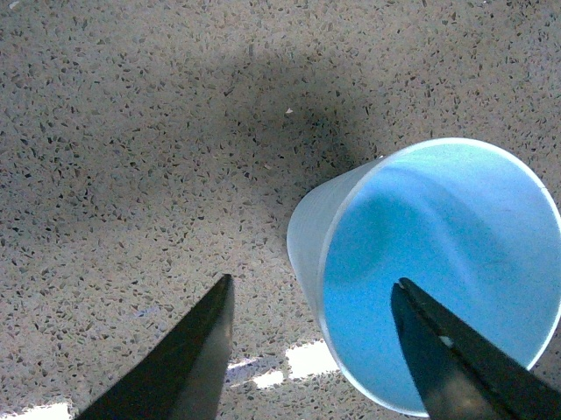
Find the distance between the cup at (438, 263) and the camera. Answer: 14.1 centimeters
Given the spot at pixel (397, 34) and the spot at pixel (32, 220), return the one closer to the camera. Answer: the spot at pixel (32, 220)
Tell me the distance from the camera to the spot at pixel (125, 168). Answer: 15.5 centimeters
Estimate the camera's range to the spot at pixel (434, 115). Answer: 18.4 centimeters
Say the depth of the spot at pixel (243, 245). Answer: 16.6 centimeters
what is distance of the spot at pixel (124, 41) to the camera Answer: 15.4 centimeters
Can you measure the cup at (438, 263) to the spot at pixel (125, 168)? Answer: 14.0 centimeters
